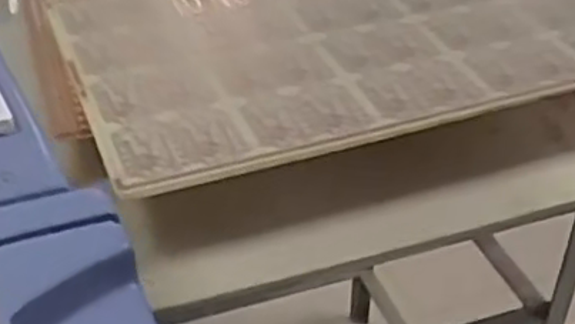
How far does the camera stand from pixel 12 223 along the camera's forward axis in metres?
0.489

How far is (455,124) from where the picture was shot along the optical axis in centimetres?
81.6

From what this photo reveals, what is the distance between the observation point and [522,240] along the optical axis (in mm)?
1018

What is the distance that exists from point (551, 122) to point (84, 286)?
623 mm

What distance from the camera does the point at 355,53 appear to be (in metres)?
0.886

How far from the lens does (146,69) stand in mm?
846

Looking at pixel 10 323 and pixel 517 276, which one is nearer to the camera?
pixel 10 323

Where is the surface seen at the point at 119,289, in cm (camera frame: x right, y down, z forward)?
(-9.1, 6.9, 47.5)

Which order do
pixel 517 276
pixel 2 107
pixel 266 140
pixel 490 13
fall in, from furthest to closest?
pixel 517 276
pixel 490 13
pixel 266 140
pixel 2 107

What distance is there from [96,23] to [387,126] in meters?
0.337

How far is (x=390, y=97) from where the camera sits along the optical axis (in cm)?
82.5

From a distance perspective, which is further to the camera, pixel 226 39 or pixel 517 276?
pixel 517 276

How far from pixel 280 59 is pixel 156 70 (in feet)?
0.405

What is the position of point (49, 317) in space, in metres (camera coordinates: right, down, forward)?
(-0.122, 0.080, 0.451)

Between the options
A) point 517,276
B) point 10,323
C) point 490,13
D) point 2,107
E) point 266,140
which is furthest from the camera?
point 517,276

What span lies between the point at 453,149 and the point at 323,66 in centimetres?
15.2

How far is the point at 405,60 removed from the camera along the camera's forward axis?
34.96 inches

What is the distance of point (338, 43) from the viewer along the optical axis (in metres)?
0.898

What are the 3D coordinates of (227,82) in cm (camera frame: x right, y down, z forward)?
(-5.7, -7.7, 83.9)

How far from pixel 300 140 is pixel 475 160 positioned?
20.4 cm

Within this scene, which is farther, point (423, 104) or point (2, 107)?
point (423, 104)

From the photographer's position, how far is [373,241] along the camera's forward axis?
0.810 m

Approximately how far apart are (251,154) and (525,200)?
0.950ft
